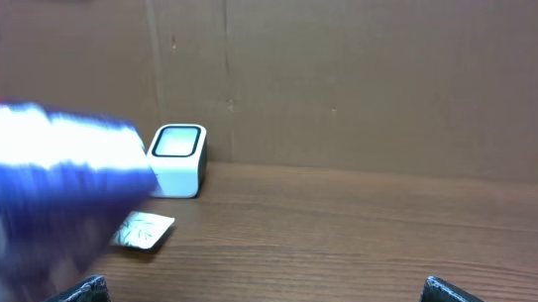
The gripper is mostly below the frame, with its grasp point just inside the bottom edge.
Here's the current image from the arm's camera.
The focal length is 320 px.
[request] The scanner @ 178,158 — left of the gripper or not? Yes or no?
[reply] yes
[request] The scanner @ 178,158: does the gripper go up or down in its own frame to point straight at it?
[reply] down
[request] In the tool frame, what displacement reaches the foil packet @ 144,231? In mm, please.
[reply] 148 millimeters left; 153 millimeters down; 258 millimeters forward
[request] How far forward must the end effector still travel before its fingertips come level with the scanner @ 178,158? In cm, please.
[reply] 40.6 centimeters
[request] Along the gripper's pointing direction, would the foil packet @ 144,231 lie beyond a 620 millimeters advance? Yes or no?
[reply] no
